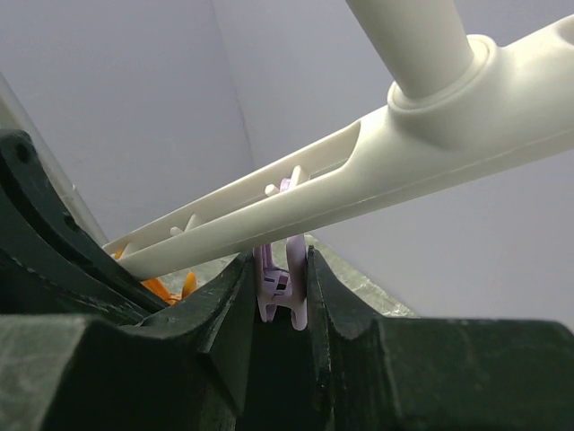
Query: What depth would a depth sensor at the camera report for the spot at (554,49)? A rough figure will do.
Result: 7 centimetres.
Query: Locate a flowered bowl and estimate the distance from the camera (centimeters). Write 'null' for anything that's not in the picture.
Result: null
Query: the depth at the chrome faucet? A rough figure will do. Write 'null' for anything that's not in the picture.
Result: null
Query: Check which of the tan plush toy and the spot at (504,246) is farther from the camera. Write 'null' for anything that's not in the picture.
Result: null
